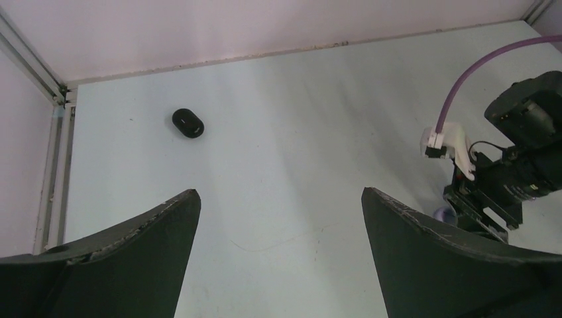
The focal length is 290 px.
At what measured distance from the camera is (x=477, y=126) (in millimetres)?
563

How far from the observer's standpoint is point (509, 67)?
66.1 centimetres

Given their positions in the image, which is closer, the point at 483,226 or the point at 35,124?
the point at 483,226

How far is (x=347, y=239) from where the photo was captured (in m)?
0.433

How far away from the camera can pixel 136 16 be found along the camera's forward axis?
502mm

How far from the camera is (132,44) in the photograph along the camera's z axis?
54.1cm

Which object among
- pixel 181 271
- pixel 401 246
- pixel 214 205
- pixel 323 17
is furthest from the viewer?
pixel 323 17

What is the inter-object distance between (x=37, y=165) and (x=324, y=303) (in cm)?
52.3

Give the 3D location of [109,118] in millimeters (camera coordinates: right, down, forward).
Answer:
(-318, -75, 517)

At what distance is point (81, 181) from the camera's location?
453 mm

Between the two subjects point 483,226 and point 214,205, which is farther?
point 214,205

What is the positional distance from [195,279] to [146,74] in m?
0.422

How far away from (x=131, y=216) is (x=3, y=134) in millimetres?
231

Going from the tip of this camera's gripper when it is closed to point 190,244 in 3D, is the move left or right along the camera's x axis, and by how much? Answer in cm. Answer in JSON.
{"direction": "left", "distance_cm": 4.3}

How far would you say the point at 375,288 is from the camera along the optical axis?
40.0 centimetres

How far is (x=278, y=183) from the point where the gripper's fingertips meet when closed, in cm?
32.3

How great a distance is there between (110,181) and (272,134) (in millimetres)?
278

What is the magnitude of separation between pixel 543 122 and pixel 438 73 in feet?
1.298

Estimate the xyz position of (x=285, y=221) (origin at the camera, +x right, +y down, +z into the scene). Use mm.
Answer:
(3, 96, 440)

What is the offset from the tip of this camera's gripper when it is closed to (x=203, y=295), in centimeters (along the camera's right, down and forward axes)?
(-10.5, 16.4, 23.2)

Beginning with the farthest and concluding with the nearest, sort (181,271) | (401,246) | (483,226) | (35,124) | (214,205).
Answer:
1. (35,124)
2. (214,205)
3. (483,226)
4. (181,271)
5. (401,246)

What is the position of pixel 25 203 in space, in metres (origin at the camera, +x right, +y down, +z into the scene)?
(-0.402, 0.069, 0.441)

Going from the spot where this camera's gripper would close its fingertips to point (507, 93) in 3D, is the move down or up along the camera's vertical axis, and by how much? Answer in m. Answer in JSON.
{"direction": "up", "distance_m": 0.091}

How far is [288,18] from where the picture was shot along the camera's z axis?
587 mm

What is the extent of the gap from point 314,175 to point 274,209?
3.56 inches

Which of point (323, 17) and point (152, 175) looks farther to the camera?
point (323, 17)

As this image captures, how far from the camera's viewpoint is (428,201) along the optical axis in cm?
47.4
